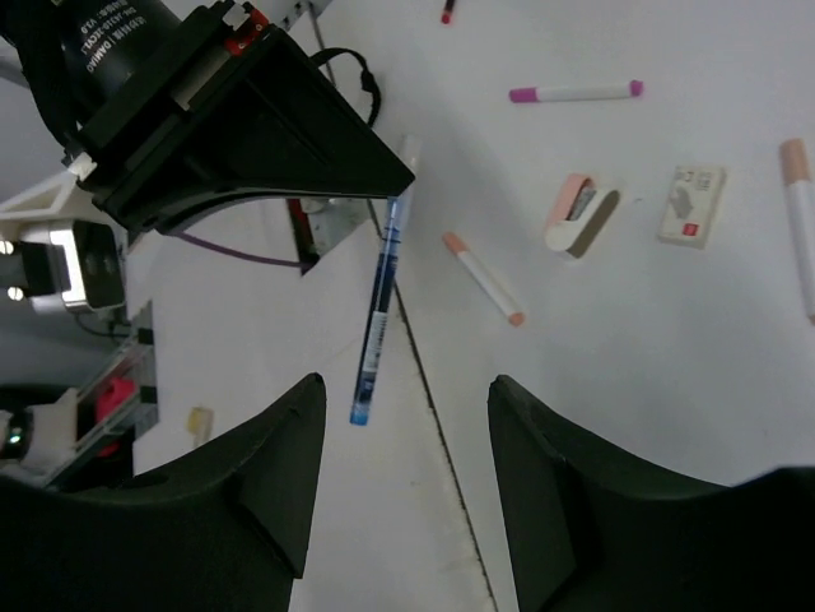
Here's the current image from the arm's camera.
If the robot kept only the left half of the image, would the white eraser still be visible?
no
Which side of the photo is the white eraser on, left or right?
right
